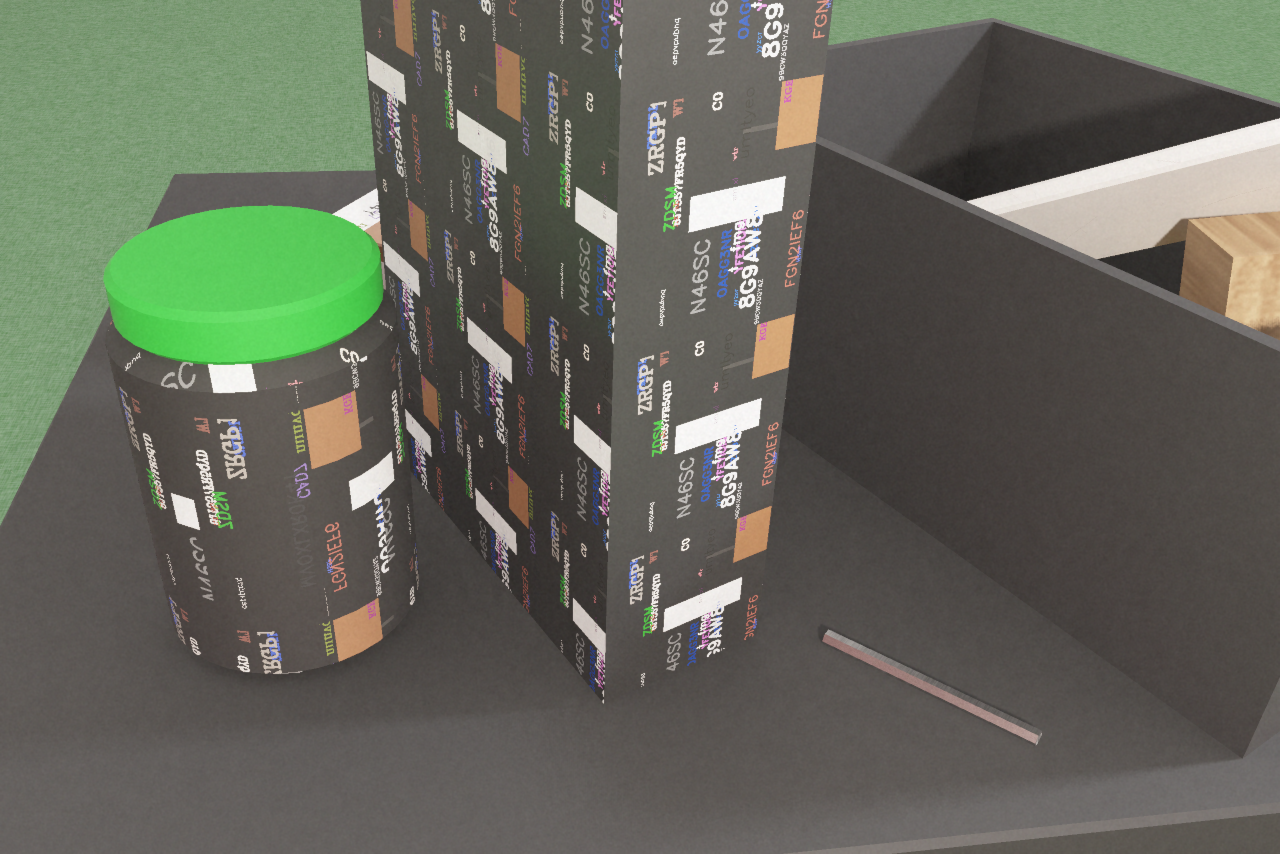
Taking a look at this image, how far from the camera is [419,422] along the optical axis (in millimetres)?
420

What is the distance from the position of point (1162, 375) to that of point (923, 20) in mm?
3697

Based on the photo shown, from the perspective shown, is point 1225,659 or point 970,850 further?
point 1225,659

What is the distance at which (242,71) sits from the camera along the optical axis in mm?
3015

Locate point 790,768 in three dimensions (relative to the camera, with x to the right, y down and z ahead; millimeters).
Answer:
(42, 96, 332)

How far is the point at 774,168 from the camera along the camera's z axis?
0.934 feet

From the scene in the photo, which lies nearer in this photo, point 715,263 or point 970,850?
point 715,263

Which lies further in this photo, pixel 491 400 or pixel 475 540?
pixel 475 540

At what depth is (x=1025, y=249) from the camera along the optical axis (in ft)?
1.16

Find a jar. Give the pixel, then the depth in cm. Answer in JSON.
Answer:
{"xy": [267, 432], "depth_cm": 30.3}

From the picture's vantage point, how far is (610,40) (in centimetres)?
24.8

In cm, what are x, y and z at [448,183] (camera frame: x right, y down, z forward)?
(-5.5, -7.0, 34.0)

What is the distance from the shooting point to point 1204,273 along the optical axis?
0.41 metres

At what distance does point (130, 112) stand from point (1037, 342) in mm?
2784

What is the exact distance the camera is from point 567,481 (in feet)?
1.07

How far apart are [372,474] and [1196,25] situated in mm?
4142

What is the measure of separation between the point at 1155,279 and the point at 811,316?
7.75 inches

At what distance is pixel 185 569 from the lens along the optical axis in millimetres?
332
